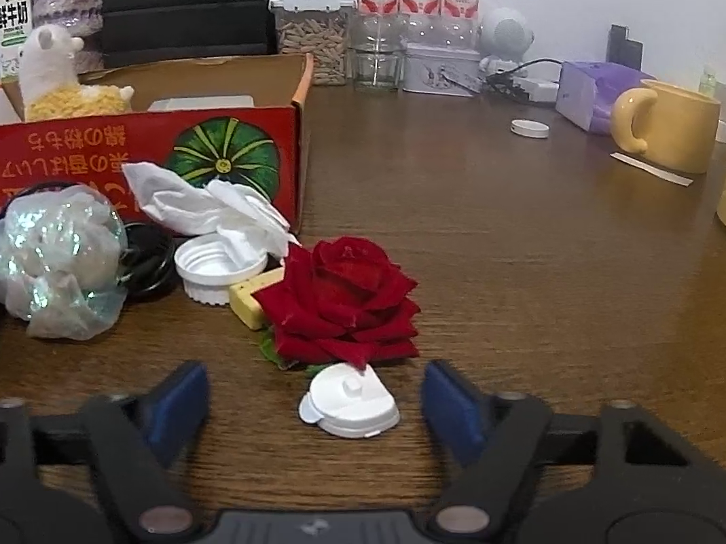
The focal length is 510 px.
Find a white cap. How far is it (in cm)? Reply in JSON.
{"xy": [351, 403], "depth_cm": 15.3}
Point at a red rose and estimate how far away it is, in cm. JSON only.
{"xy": [340, 305], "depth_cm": 17.0}
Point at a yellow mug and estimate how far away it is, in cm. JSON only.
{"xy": [661, 121], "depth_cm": 40.1}
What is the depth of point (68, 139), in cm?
23.9
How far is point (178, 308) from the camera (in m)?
0.213
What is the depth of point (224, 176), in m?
0.250
